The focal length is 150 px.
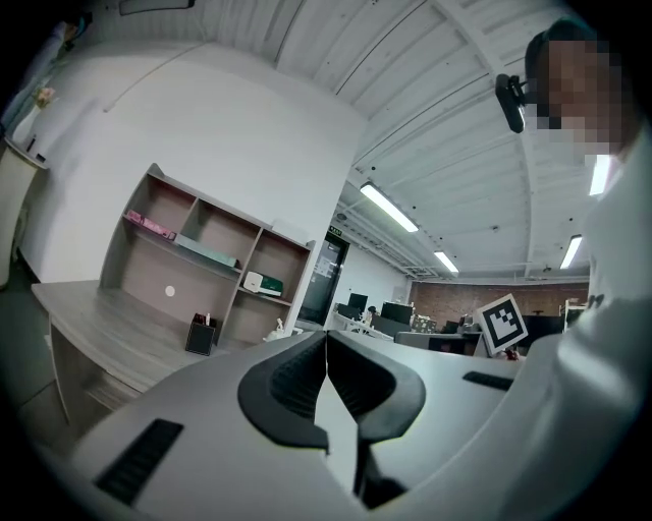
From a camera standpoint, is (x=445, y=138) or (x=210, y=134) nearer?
(x=210, y=134)

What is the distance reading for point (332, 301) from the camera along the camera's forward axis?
3.835 metres

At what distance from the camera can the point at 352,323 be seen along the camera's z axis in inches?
118.34

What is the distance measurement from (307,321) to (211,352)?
3.397m

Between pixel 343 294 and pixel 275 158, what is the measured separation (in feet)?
12.067

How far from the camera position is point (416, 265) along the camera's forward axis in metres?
4.248

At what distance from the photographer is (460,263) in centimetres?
343.2

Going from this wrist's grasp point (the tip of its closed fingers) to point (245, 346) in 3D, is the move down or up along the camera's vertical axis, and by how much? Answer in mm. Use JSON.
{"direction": "down", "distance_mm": 365}

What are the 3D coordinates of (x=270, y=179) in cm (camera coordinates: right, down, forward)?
(-30.4, -43.7, 77.6)

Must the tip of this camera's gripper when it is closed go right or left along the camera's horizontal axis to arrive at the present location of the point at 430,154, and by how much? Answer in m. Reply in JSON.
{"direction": "right", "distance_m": 1.239}

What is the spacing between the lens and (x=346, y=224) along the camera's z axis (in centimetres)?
376.3

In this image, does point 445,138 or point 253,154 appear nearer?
point 253,154

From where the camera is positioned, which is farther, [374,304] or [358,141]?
[374,304]

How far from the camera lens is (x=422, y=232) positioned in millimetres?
2899

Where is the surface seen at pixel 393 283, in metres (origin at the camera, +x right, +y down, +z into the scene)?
(2.321, 0.872, 4.919)

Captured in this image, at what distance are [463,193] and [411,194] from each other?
2.563 feet

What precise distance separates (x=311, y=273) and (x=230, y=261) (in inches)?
17.26

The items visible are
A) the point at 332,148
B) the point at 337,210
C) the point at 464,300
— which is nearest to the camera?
the point at 332,148

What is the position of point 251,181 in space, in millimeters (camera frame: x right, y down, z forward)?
(-395, -408, 726)

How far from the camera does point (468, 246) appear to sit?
8.759 ft

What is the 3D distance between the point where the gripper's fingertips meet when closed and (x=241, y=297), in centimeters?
72.1

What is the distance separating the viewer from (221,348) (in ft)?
1.664

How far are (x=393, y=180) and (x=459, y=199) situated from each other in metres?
1.063

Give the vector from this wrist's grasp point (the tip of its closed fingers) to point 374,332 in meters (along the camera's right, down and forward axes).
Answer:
(0.861, 1.269, 2.386)

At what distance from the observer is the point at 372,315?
2.712 m

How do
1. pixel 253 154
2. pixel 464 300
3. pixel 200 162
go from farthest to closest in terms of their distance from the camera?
pixel 464 300, pixel 253 154, pixel 200 162

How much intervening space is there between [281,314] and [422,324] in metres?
2.244
